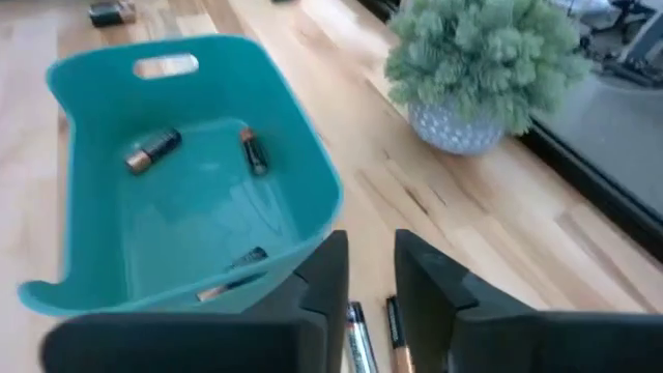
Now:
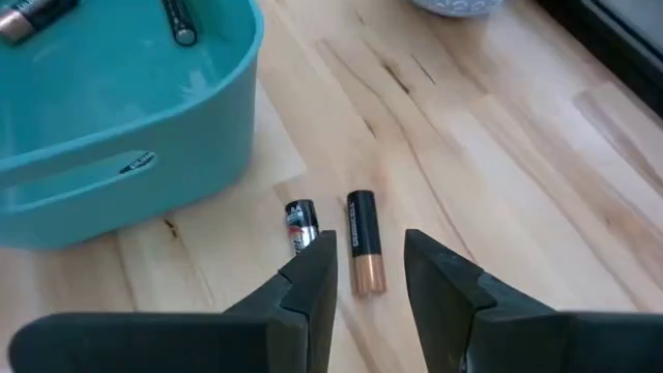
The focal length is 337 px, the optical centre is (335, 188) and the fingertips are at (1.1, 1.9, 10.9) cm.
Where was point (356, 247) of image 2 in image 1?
[396, 340]
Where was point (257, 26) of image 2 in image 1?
[339, 192]
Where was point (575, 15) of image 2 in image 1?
[553, 156]
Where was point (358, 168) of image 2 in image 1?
[392, 276]
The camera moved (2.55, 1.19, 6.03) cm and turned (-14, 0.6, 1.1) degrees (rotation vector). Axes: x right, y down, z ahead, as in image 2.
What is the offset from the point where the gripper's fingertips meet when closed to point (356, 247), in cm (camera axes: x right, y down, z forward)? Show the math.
Match in image 1: (396, 340)
Lens distortion: small
Corrected for the turn = (396, 340) rotated by (14, -0.6, -1.1) degrees = (390, 248)
Parallax in x = 390 - 356 = 34 px
Pixels from centre = 390 - 335 = 55 px
Depth = (focal length * move right - pixels from centre * move ahead) / parallax = (337 * 2.55 - 55 * 6.03) / 34 = (859.35 - 331.65) / 34 = 527.7 / 34 = 15.5 cm
Right of the camera = (x - centre x) * depth / focal length = (356 - 335) * 15.5 / 337 = 1.0 cm
Down from the camera = (y - centre y) * depth / focal length = (247 - 188) * 15.5 / 337 = 2.7 cm
From the fingertips = (right, down, depth) - fingertips = (1.0, 2.7, 15.5) - (1.1, 1.9, 10.9) = (-0.1, 0.8, 4.6) cm
Would closing now pinch that exact spot? no
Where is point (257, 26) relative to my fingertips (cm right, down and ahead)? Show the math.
Match in image 1: (339, 192)
Lens distortion: small
Corrected for the turn = (339, 192) rotated by (14, -0.6, -1.1) degrees = (335, 108)
Parallax in y = 108 - 26 = 82 px
Pixels from centre = 108 - 188 = -80 px
Depth = (focal length * move down - pixels from centre * move ahead) / parallax = (337 * 1.19 - (-80) * 6.03) / 82 = (401.03 - (-482.4)) / 82 = 883.43 / 82 = 10.8 cm
Right of the camera = (x - centre x) * depth / focal length = (257 - 335) * 10.8 / 337 = -2.5 cm
Down from the camera = (y - centre y) * depth / focal length = (26 - 188) * 10.8 / 337 = -5.2 cm
From the fingertips = (right, down, depth) - fingertips = (-2.5, -5.2, 10.8) - (1.1, 1.9, 10.9) = (-3.6, -7.1, -0.1) cm
Would closing now pinch that exact spot? no
